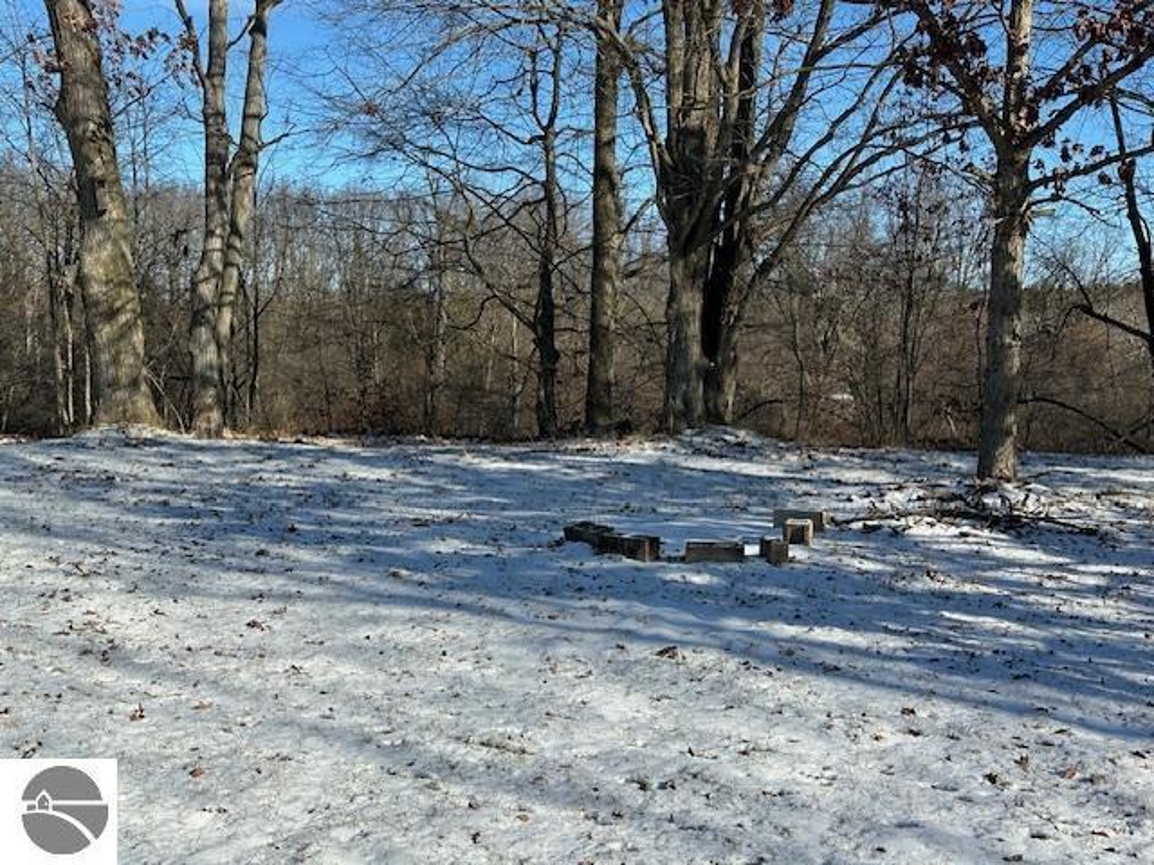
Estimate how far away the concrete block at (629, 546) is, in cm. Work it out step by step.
Edge pixels: (599, 545), (661, 549)
Physical span ≈ 41.3 cm
Span in pixels = √((661 − 599)² + (549 − 545)²) = 62 px
Focal length ≈ 950 px
Distance = focal length × physical span / span in pixels = 950 × 41.3 / 62 = 632.8 cm
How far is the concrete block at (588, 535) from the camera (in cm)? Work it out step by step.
Edge pixels: (567, 524), (611, 534)
Physical span ≈ 31.9 cm
Span in pixels = √((611 − 567)² + (534 − 524)²) = 45 px
Distance = focal length × physical span / span in pixels = 950 × 31.9 / 45 = 673.4 cm
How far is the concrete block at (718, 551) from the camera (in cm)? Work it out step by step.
Edge pixels: (684, 551), (745, 551)
Physical span ≈ 39.8 cm
Span in pixels = 745 − 684 = 61 px
Distance = focal length × physical span / span in pixels = 950 × 39.8 / 61 = 619.8 cm
